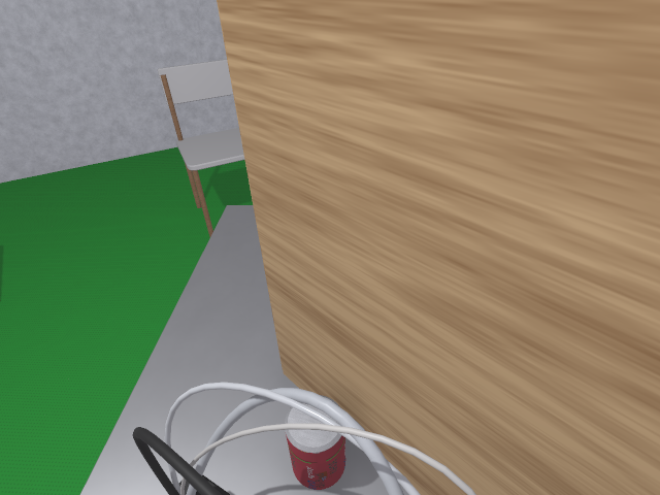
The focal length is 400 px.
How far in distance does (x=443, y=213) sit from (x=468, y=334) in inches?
4.04

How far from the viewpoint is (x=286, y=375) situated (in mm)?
661

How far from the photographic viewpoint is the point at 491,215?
0.246m

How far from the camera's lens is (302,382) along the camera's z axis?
2.029 ft

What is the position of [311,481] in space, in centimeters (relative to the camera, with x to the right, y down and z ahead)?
(-2.3, 29.7, 50.2)

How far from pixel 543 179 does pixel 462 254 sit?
7.9 centimetres

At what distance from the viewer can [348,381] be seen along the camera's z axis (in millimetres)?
501

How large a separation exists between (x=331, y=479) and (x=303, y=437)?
91mm

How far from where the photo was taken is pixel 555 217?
0.717ft

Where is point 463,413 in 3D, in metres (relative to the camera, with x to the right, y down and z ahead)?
(0.121, 0.150, 0.359)

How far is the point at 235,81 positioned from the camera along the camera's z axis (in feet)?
1.239

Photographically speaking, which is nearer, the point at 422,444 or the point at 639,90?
the point at 639,90

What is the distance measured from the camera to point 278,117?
0.355 metres

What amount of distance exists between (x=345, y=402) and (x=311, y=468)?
0.091 m

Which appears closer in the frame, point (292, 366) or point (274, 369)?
point (292, 366)

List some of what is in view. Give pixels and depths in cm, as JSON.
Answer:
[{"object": "can", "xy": [315, 452], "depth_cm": 45.6}]

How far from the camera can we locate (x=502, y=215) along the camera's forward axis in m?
0.241

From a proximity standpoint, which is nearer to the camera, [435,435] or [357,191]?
[357,191]
